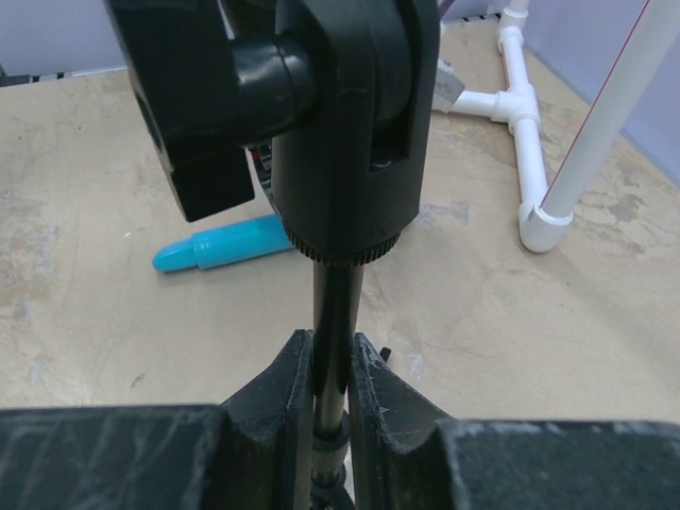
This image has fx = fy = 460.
**Question:** depth from camera for pixel (12, 235)
A rough figure will do.
**Answer:** Pixel (12, 235) has a depth from the camera of 0.42 m.

**Question:** From the camera's point of view, how much farther is pixel (614, 305) than pixel (333, 189)? A rough figure will do.
**Answer:** Along the optical axis, pixel (614, 305) is offset behind pixel (333, 189) by 0.32 m.

**Question:** Estimate how far from the lens pixel (625, 363) is. A rough figure will do.
**Answer:** The estimated depth of pixel (625, 363) from the camera is 0.36 m.

**Question:** Distance from camera to pixel (213, 330): does it exceed 0.22 m? Reply YES or NO.
**Answer:** YES.

